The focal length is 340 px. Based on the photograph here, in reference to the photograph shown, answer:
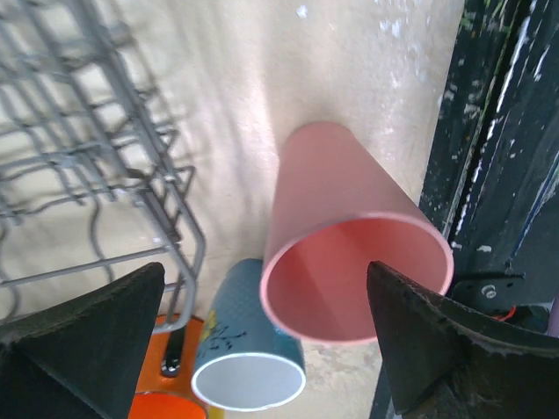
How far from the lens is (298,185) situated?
168mm

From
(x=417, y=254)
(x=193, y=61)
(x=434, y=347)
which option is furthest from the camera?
(x=193, y=61)

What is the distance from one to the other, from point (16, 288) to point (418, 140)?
1.270 ft

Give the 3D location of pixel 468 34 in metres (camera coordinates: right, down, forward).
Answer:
(0.127, -0.117, 0.226)

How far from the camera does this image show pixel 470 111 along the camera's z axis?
0.26m

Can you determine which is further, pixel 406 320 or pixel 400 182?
pixel 400 182

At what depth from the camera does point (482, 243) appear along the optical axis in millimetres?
309

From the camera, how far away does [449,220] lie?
30.6 cm

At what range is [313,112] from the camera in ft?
0.78

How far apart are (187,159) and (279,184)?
94 millimetres

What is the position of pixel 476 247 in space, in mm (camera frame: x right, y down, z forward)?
(183, 35, 312)

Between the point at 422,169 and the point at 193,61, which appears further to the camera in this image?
the point at 422,169

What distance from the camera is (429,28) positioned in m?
0.21

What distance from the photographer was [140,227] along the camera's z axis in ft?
0.95

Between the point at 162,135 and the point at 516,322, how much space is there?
16.14 inches

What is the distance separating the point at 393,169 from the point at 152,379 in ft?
0.88

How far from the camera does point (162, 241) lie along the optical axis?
0.929 feet

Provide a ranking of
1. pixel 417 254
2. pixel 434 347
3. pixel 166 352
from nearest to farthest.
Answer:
pixel 434 347 < pixel 417 254 < pixel 166 352

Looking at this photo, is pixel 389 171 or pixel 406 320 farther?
pixel 389 171

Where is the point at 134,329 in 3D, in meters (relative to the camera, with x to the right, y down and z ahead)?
(-0.050, 0.041, 0.117)

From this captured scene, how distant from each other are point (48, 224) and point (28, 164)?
0.188 ft

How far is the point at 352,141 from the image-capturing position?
8.37 inches

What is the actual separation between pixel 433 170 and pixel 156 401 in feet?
1.05
